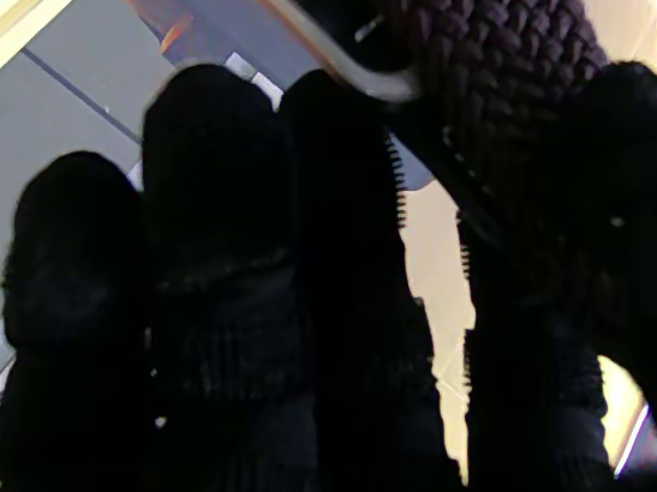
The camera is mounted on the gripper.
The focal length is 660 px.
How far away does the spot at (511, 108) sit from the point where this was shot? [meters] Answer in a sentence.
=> The camera is 0.089 metres from the spot at (511, 108).
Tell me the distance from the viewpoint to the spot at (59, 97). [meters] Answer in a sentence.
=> I'd estimate 0.374 metres.
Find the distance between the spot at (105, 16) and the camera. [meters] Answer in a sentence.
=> That's 0.384 metres.
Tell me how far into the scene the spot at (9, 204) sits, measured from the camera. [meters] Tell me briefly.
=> About 0.363 metres.
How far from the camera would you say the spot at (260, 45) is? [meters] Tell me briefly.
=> Looks like 0.412 metres.
